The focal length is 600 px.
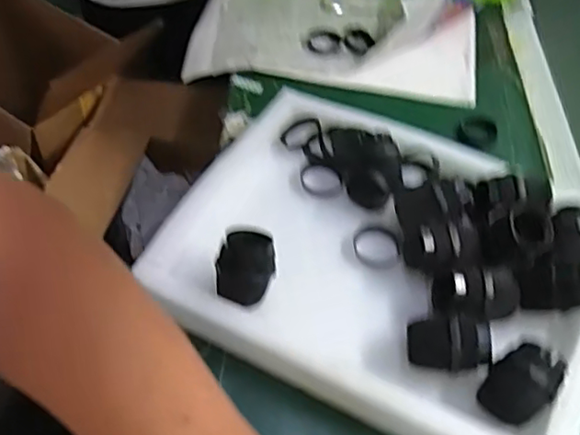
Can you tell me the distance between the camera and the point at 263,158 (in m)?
0.607

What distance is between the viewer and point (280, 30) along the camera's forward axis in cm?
81.0

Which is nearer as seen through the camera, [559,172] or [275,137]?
[275,137]

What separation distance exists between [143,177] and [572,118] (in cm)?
68.0

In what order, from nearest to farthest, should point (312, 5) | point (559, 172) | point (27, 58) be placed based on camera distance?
point (559, 172) < point (312, 5) < point (27, 58)

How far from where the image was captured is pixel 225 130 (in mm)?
676

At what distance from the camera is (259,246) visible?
1.591 feet

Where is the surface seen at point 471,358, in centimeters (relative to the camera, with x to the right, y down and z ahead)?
(13.6, 10.7, 45.8)

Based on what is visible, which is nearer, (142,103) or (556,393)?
(556,393)

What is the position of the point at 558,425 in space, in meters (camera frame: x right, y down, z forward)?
(0.189, 0.148, 0.431)

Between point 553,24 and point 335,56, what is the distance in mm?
424

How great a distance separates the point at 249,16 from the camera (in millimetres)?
836

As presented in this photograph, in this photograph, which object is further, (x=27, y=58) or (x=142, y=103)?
(x=27, y=58)

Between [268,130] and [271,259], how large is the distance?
19.1 cm

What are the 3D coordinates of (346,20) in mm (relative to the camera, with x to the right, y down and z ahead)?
(75, -270, 868)

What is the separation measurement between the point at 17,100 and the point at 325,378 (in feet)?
3.634

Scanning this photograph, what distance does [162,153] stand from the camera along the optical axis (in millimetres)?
954

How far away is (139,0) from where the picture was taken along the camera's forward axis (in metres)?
1.131

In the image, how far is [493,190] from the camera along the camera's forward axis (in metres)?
0.555

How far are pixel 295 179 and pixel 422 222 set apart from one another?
13.4 centimetres

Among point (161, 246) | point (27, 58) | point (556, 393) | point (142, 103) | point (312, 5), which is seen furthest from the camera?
point (27, 58)

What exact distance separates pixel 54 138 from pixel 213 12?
0.349m

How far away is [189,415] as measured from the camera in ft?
0.807
